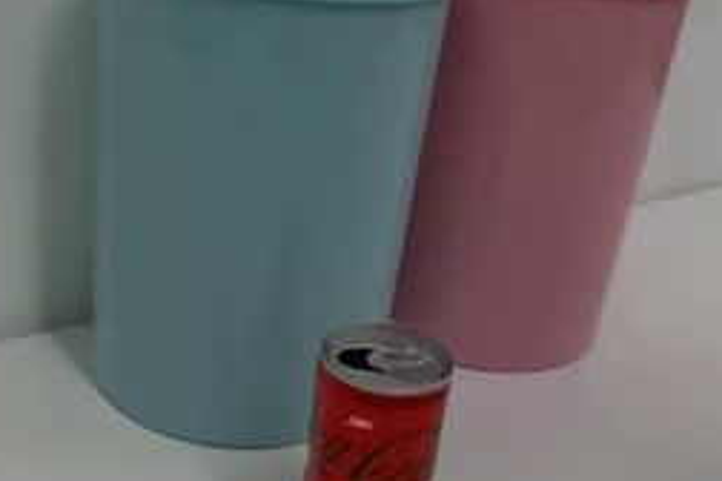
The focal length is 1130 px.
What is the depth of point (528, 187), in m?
0.59
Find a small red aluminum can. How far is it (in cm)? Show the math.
Position in the image: (379, 407)
Endpoints: (310, 451), (431, 474)
Span in pixels = √((431 - 310)² + (474 - 451)²) = 123 px
Physical span ≈ 4.8 cm
Distance from the camera = focal length · physical span / span in pixels = 1130 · 4.8 / 123 = 44.1 cm
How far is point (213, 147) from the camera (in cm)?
47.5
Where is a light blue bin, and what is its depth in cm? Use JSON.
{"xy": [259, 135], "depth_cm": 47.3}
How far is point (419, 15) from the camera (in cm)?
47.7
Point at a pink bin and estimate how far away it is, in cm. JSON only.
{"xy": [551, 78], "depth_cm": 56.2}
